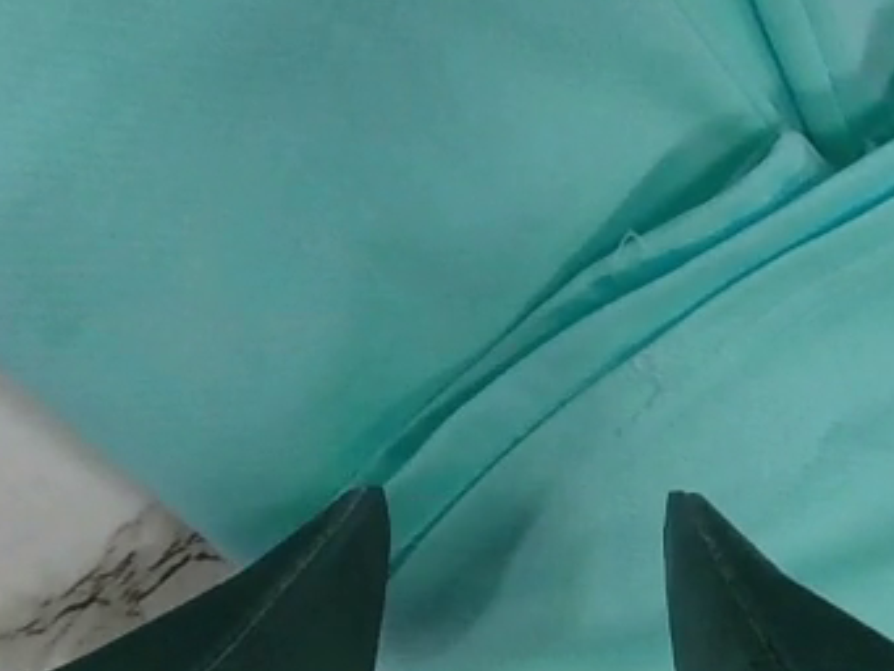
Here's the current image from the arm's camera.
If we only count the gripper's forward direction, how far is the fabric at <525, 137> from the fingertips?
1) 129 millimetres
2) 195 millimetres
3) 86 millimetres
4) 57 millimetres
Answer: 4
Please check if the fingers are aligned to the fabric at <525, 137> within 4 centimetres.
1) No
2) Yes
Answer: 2
